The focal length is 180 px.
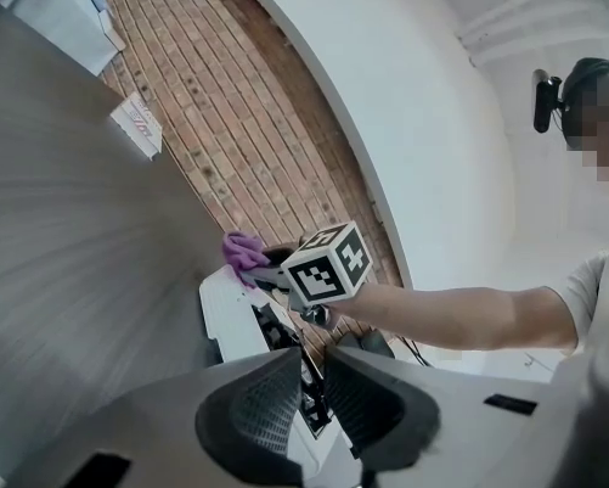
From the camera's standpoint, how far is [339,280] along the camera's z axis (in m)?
0.188

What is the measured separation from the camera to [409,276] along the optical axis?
36.82 inches

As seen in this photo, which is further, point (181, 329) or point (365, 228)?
point (365, 228)

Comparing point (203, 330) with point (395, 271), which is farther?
point (395, 271)

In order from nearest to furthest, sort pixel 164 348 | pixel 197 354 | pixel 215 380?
pixel 215 380
pixel 164 348
pixel 197 354

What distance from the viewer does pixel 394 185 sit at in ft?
2.519

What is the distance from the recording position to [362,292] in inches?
9.59

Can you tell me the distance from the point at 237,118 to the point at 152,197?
0.535 m

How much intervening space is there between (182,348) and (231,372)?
0.188 m

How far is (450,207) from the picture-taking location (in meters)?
0.896

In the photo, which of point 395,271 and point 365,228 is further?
point 395,271

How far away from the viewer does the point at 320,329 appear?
98.9 centimetres

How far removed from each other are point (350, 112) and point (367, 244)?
0.632 m

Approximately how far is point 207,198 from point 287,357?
0.761m

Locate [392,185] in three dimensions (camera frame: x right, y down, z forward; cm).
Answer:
(39.0, -26.7, 76.4)

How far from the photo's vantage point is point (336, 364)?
0.089 metres

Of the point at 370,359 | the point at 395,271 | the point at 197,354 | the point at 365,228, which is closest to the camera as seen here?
the point at 370,359

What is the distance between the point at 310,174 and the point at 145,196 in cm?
63.9

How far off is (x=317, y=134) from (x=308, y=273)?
77.4cm

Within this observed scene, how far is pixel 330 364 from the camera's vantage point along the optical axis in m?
0.094

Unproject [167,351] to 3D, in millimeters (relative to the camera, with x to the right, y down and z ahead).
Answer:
(-159, 119, 162)

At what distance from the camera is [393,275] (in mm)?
1060

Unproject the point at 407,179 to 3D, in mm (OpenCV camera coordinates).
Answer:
(483, -310, 779)
